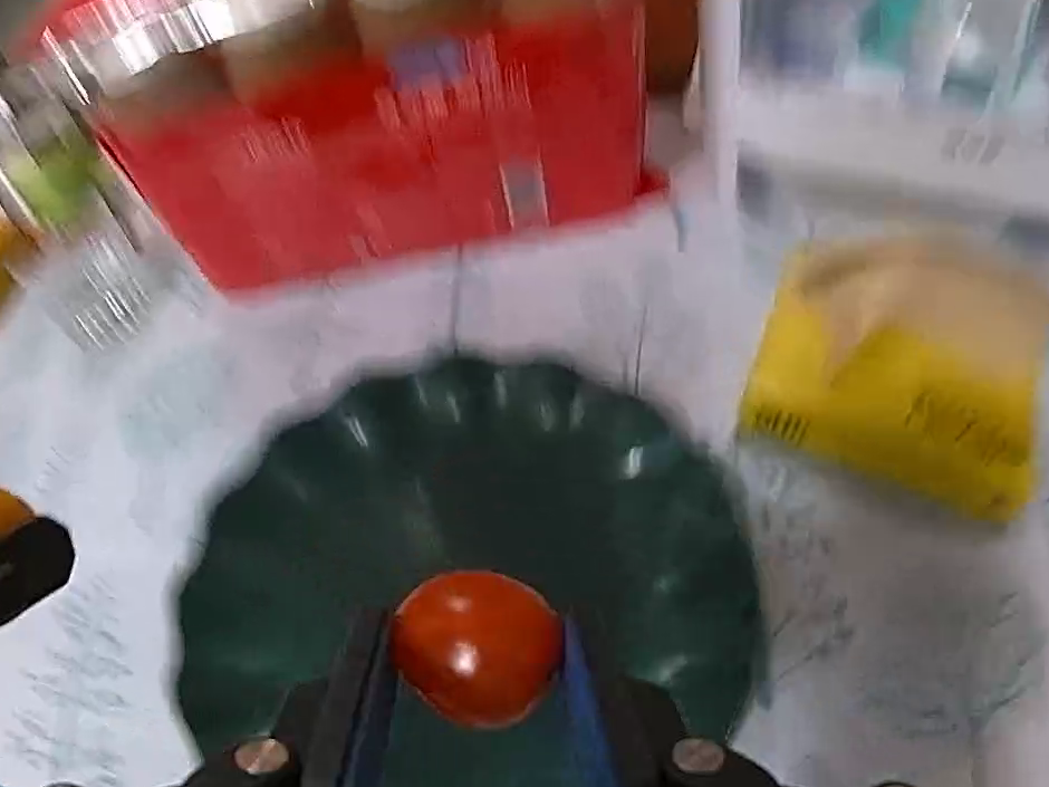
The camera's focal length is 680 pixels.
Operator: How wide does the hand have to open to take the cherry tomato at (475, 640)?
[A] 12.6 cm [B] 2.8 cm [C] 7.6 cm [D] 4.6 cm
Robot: B
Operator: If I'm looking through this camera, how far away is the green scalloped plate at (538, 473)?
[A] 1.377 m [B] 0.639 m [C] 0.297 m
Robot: C
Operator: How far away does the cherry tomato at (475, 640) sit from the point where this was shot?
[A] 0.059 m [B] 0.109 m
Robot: B
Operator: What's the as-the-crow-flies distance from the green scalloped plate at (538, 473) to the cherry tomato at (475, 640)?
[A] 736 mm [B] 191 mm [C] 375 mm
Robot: B
